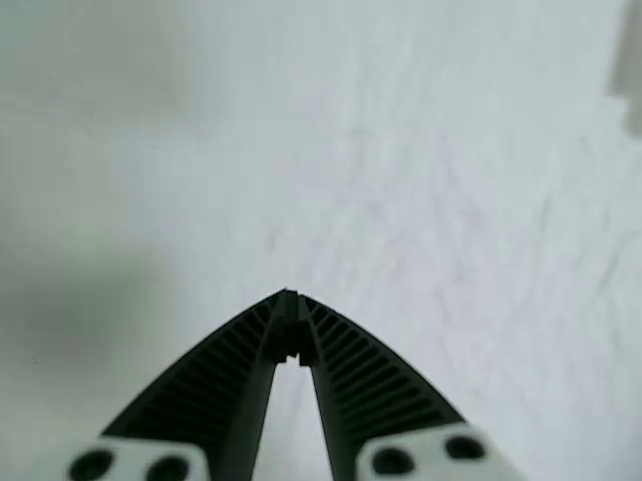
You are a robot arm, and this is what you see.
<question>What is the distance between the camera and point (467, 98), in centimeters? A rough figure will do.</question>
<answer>Roughly 17 centimeters.</answer>
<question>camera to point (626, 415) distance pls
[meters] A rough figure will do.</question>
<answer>0.22 meters.</answer>
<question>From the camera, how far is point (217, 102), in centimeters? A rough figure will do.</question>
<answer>Approximately 17 centimeters.</answer>
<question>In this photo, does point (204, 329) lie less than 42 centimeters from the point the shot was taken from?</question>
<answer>yes</answer>
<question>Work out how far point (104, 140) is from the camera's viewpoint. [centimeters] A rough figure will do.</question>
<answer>It's roughly 17 centimeters from the lens.</answer>
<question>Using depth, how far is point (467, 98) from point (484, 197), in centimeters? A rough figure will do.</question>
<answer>4 centimeters</answer>
